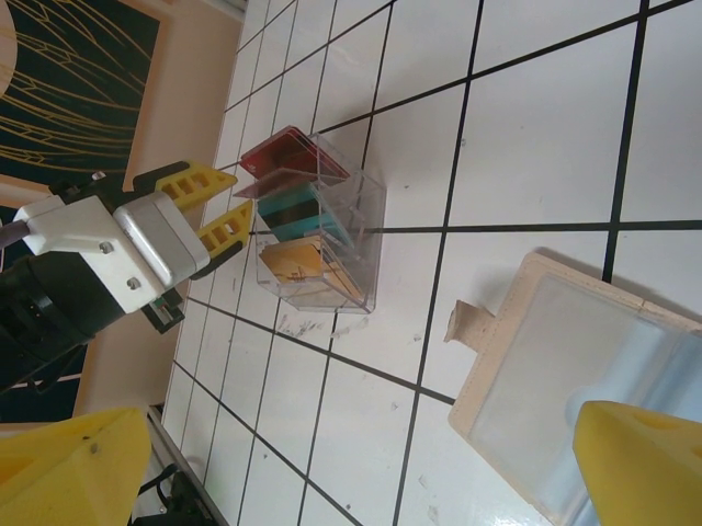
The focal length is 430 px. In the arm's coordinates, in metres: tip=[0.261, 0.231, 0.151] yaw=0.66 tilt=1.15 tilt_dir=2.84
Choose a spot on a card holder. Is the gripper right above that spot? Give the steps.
Card holder: at (570, 384)
Spot straight below the gripper: (633, 428)
Offset right in the picture ~ -0.018 m
Offset up in the picture ~ 0.019 m
Picture right, in the arm's axes = (cos(yaw), sin(yaw)) = (cos(0.66), sin(0.66)) = (0.790, 0.613)
Picture up, in the arm's axes = (-sin(yaw), cos(yaw)) = (-0.613, 0.790)
Move = offset right * picture right + offset up * picture up = -0.018 * (0.790, 0.613) + 0.019 * (-0.613, 0.790) = (-0.026, 0.004) m
New position = tip + move = (0.261, 0.231) + (-0.026, 0.004) = (0.235, 0.235) m
Distance to move = sqrt((-0.026)**2 + 0.004**2) = 0.026 m
Lined up (within 0.02 m)? 0.026 >= 0.02, so no
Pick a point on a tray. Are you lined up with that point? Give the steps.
Tray: at (357, 236)
Spot straight below the gripper: (633, 428)
Offset right in the picture ~ -0.150 m
Offset up in the picture ~ 0.140 m
Picture right, in the arm's axes = (cos(yaw), sin(yaw)) = (cos(0.66), sin(0.66)) = (0.790, 0.613)
Picture up, in the arm's axes = (-sin(yaw), cos(yaw)) = (-0.613, 0.790)
Move = offset right * picture right + offset up * picture up = -0.150 * (0.790, 0.613) + 0.140 * (-0.613, 0.790) = (-0.204, 0.019) m
New position = tip + move = (0.261, 0.231) + (-0.204, 0.019) = (0.057, 0.250) m
Distance to move = sqrt((-0.204)**2 + 0.019**2) = 0.205 m
Lined up (within 0.02 m)? 0.205 >= 0.02, so no
